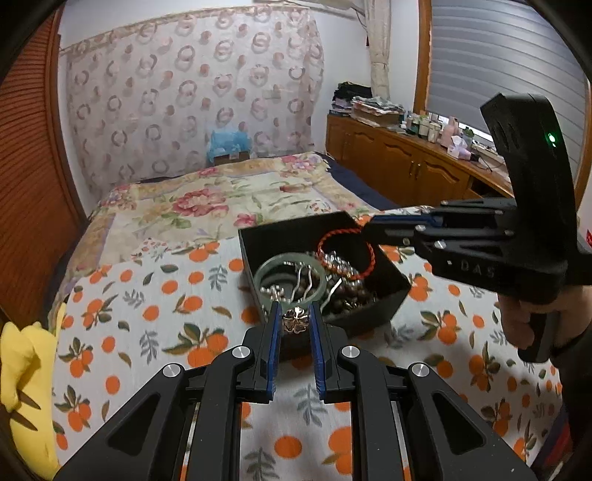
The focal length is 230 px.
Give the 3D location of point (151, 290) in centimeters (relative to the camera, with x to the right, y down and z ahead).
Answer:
(-17.3, 4.6, 23.1)

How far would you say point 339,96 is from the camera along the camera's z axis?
1766 mm

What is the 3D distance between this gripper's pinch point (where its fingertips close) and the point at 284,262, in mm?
115

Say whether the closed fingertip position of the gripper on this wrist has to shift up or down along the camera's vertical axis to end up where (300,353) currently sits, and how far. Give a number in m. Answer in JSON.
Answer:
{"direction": "down", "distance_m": 0.053}

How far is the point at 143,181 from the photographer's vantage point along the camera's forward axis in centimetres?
110.4

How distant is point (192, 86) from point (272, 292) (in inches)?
76.32

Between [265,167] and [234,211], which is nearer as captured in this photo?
[234,211]

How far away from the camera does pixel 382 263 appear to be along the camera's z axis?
0.698 feet

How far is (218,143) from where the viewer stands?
1709mm

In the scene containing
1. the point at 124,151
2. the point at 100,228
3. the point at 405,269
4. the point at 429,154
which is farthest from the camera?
the point at 124,151

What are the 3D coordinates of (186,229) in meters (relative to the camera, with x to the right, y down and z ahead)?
(-0.411, -0.083, 0.786)

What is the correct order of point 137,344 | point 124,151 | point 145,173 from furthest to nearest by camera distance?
1. point 145,173
2. point 124,151
3. point 137,344

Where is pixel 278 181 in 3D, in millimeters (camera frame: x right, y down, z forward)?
(-90, -362, 1130)

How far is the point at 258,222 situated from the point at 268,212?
0.256 ft

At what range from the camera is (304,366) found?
0.597 ft

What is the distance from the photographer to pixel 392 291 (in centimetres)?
20.2

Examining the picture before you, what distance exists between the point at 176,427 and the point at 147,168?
210.5 centimetres

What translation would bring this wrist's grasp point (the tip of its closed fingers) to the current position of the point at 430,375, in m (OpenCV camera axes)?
(0.047, 0.008, -0.071)

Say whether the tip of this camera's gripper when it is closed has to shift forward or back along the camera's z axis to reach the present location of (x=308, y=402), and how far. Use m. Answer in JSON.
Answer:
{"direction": "forward", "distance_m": 0.026}

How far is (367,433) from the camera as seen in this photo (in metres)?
0.04

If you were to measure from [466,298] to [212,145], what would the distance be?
2007 millimetres

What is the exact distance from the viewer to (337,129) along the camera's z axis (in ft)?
6.30

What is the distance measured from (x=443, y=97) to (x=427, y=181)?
852 millimetres

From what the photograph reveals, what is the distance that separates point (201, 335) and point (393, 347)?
187 mm

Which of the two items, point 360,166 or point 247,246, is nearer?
point 247,246

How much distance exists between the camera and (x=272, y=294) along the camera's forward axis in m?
0.22
